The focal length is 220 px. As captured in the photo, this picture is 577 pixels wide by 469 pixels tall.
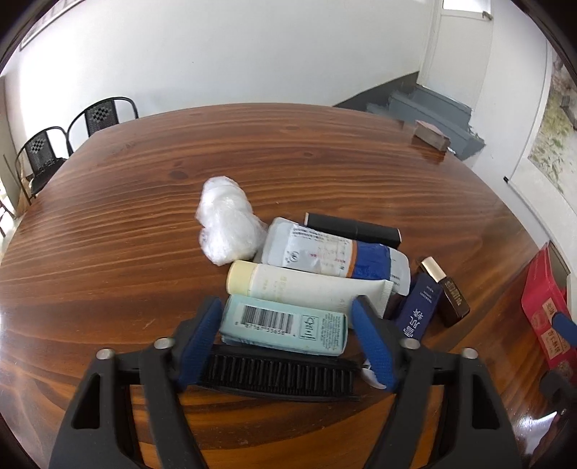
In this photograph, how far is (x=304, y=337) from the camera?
101 millimetres

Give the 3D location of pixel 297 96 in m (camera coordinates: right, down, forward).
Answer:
(0.100, -1.130, 1.461)

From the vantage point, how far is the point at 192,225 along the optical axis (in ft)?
0.59

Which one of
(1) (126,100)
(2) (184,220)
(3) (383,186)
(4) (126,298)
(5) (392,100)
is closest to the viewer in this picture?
(4) (126,298)

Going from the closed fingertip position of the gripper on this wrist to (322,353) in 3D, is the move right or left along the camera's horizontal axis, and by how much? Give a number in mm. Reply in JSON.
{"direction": "right", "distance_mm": 19}

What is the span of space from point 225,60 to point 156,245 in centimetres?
166.2

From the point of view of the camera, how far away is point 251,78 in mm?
1298

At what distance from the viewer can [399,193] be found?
0.25m

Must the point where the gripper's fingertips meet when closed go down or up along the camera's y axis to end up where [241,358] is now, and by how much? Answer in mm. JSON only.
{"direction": "down", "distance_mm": 24}

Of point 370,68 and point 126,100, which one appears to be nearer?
point 126,100

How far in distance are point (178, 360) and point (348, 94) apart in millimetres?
1970

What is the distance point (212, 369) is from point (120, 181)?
25.8cm

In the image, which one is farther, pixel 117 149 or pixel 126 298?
pixel 117 149

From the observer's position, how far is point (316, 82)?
4.533ft

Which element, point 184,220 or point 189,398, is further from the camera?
point 184,220

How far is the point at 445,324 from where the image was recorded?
13.1 cm

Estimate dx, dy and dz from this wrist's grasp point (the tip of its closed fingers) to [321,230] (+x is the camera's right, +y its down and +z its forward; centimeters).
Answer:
(2.8, -4.3, 3.4)

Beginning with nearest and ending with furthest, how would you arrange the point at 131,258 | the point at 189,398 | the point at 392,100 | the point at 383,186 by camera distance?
the point at 189,398 → the point at 131,258 → the point at 383,186 → the point at 392,100

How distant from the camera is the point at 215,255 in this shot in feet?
0.45

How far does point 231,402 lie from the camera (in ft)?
0.31

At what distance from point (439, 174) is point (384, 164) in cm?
13.5

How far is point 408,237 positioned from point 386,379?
0.551ft

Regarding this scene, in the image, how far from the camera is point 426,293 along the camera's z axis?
4.93 inches

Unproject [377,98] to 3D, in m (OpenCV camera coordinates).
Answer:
(0.801, -1.242, 1.513)

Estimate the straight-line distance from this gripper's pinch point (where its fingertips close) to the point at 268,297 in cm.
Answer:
1.6

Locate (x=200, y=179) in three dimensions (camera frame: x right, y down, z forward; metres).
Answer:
(-0.093, -0.068, 0.226)

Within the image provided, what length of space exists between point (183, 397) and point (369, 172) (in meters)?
0.31
